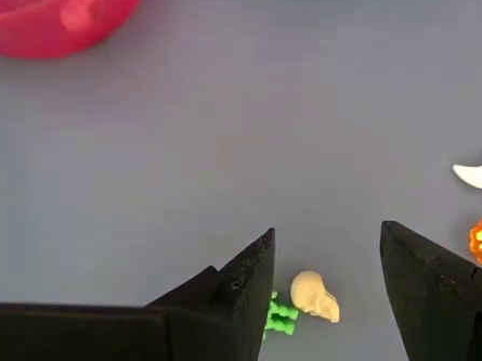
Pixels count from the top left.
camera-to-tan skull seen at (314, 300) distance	5.6in
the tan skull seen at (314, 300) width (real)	0.5in
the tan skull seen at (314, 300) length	0.8in
